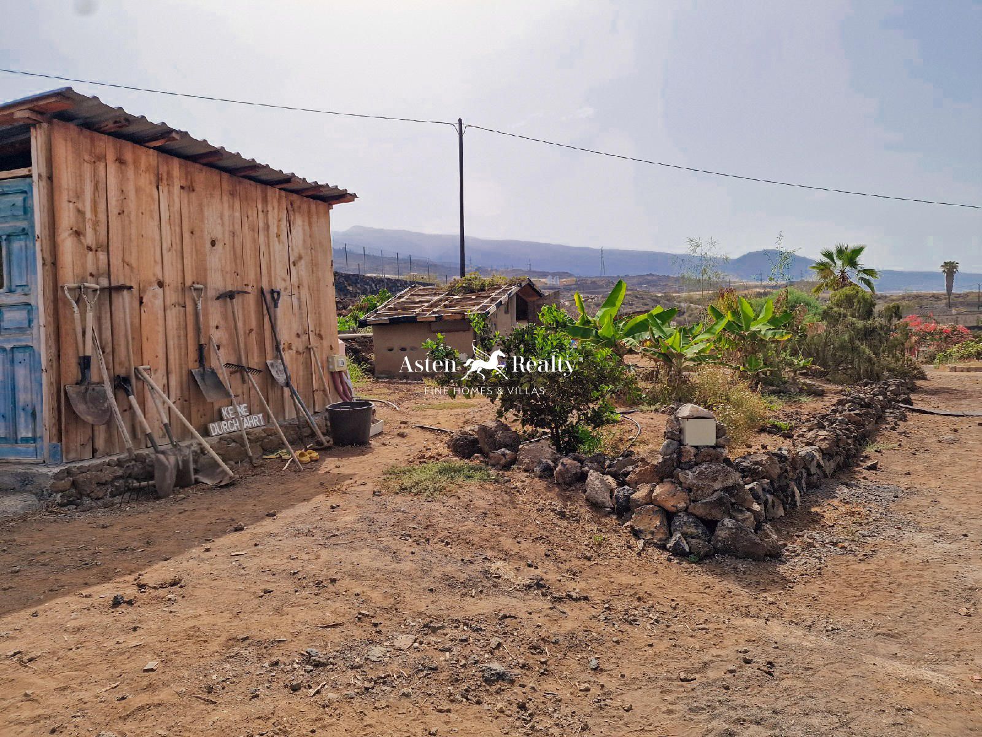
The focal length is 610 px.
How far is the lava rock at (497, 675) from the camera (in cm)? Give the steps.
Edges: (481, 677), (516, 675)
Real span ~ 16.4 cm
Apparent span = sqrt((516 - 481)**2 + (677 - 675)**2) = 35 px
Distance = focal length * real span / apparent span = 610 * 16.4 / 35 = 285.8 cm
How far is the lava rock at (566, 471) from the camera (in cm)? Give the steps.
Edges: (554, 471), (582, 471)
Real span ~ 27.1 cm
Apparent span = 582 - 554 = 28 px
Distance = focal length * real span / apparent span = 610 * 27.1 / 28 = 590.4 cm
